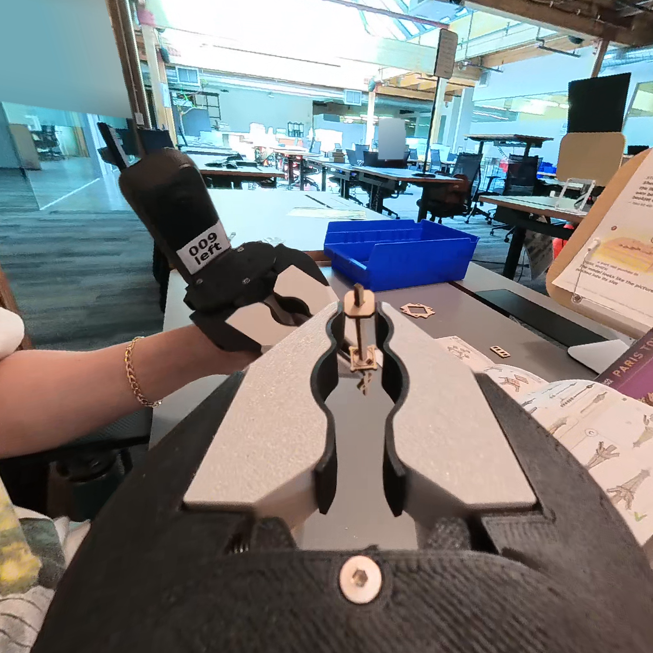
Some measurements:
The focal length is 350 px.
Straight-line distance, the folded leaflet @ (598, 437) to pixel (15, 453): 53 cm.
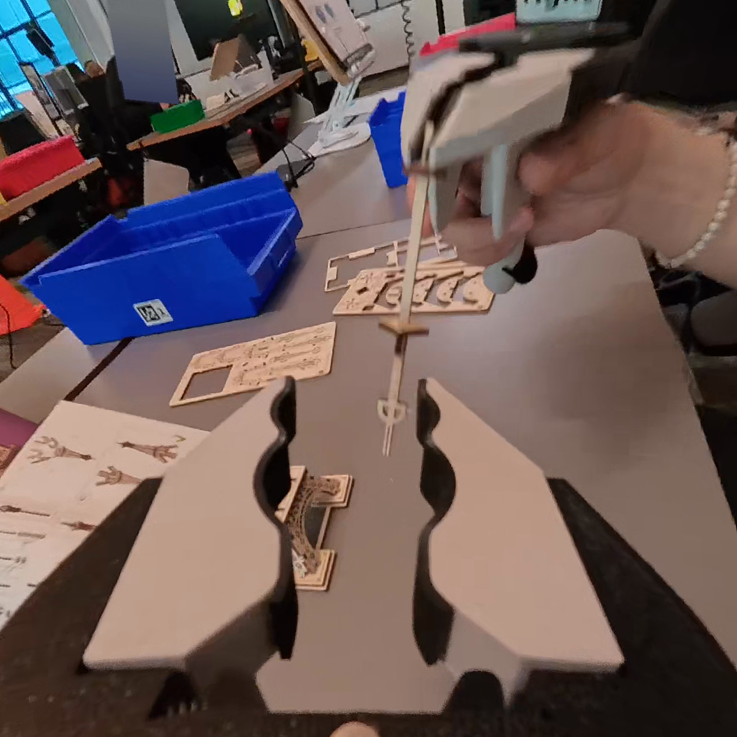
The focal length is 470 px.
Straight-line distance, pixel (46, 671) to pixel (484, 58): 25 cm.
